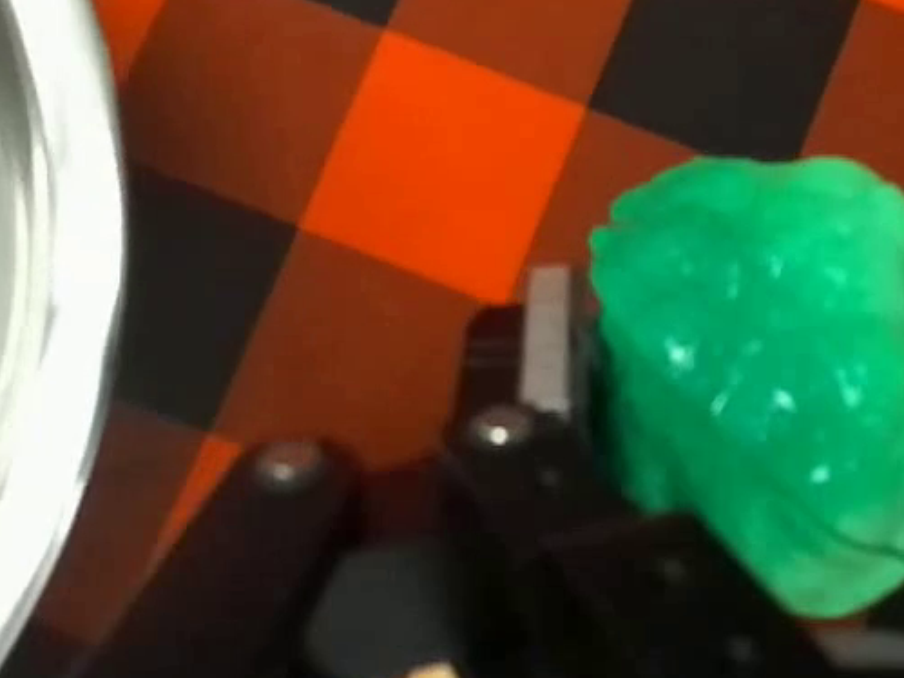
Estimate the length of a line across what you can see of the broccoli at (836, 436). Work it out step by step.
Actual size ≈ 5.0 cm
Edges: (811, 157), (852, 614)
Size in the image = sqrt((852 - 811)^2 + (614 - 157)^2) = 459 px
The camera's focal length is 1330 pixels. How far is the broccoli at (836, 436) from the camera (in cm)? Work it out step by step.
Distance = focal length * actual size / size in the image = 1330 * 5.0 / 459 = 14.5 cm
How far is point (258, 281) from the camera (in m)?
0.245
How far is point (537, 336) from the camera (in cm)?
14.5
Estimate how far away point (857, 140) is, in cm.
25.4
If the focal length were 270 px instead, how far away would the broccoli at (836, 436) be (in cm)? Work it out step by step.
Distance = focal length * actual size / size in the image = 270 * 5.0 / 459 = 2.9 cm
